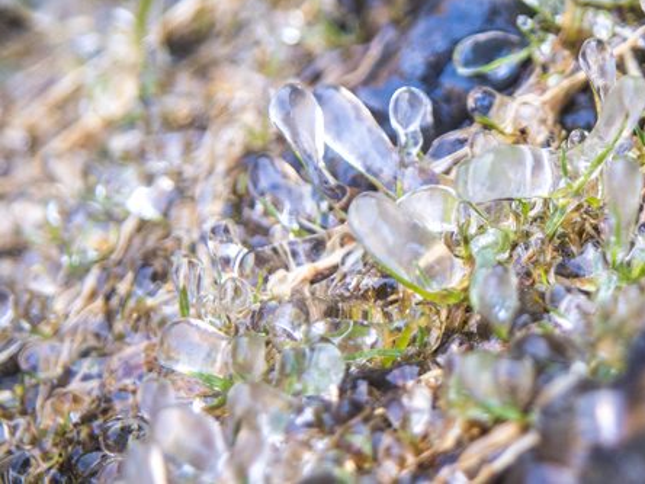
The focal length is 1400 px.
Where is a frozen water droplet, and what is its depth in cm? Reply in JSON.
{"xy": [404, 246], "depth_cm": 20.5}
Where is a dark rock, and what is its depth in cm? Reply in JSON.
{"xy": [439, 41], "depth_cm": 25.6}
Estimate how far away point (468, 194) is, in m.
0.208
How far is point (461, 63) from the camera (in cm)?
24.8
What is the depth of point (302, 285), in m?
0.229
